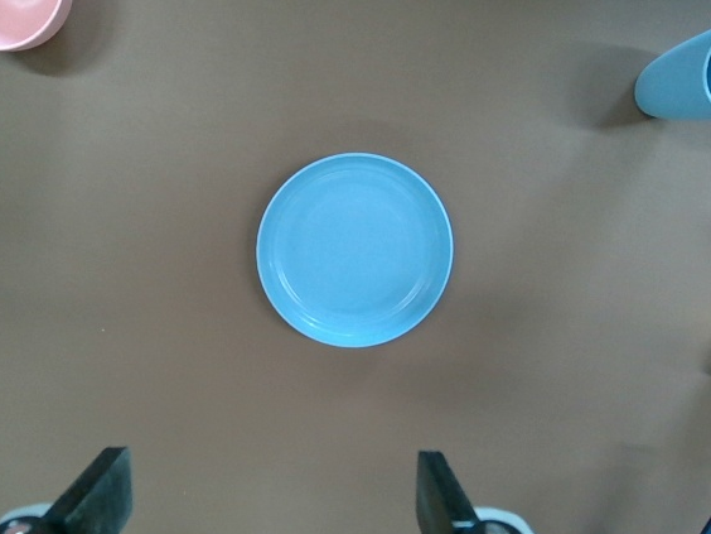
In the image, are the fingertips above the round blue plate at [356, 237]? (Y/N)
N.
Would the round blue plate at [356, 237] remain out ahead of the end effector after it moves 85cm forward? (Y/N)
N
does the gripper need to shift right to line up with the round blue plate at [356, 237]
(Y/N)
Y
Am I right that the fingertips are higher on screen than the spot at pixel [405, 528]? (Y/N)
Y.
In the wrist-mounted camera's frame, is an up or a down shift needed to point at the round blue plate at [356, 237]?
Needs to go up.
